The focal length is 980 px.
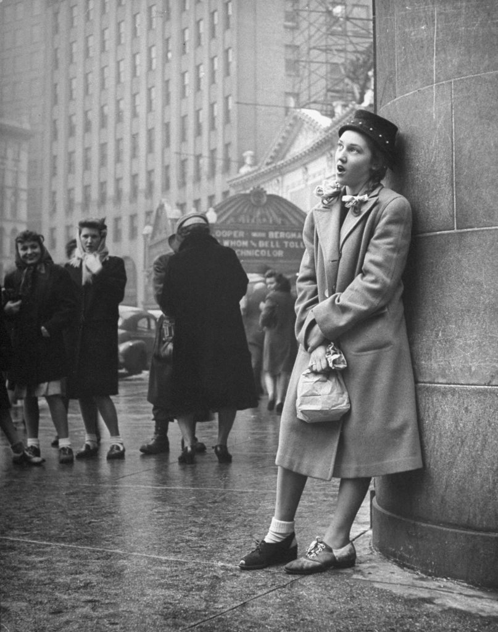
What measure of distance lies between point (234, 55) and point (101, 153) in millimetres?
11972

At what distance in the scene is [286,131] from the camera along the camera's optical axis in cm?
4456

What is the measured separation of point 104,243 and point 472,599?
490cm

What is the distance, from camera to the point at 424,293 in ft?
12.8

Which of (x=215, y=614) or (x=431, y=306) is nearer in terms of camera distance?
(x=215, y=614)

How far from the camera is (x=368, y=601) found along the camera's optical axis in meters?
3.39

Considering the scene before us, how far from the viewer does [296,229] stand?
34000 mm

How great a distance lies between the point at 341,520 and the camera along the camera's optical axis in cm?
388

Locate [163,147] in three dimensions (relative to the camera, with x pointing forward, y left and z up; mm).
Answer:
(61781, 5383, 10592)

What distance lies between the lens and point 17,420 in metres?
11.0

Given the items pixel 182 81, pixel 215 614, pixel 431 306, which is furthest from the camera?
pixel 182 81

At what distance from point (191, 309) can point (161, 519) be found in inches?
98.0

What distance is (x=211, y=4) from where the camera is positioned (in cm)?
5822

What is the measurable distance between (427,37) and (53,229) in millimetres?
64801

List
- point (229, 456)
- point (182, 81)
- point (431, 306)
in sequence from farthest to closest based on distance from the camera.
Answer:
point (182, 81) → point (229, 456) → point (431, 306)

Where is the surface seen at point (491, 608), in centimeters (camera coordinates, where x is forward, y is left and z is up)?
(334, -82, -99)

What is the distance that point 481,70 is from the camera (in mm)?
3764

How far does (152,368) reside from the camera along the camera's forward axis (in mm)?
7785

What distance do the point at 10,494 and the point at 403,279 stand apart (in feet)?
9.40

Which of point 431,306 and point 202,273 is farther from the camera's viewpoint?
point 202,273

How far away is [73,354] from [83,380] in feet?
1.58

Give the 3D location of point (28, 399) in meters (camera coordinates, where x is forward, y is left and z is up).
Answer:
(7.30, 1.63, -0.62)
